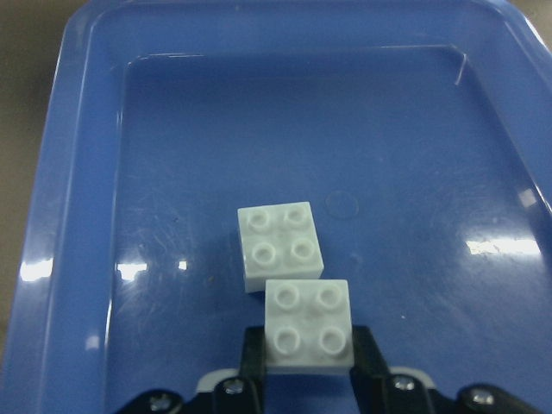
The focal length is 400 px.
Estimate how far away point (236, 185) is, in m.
0.20
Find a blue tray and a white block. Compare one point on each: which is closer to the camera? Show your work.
Blue tray: at (398, 116), depth ≈ 23.4 cm
White block: at (307, 312), depth ≈ 14.6 cm
Compare the depths: 14.6 < 23.4
Closer to the camera: white block
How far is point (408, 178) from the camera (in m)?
0.21
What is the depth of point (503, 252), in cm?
19.3
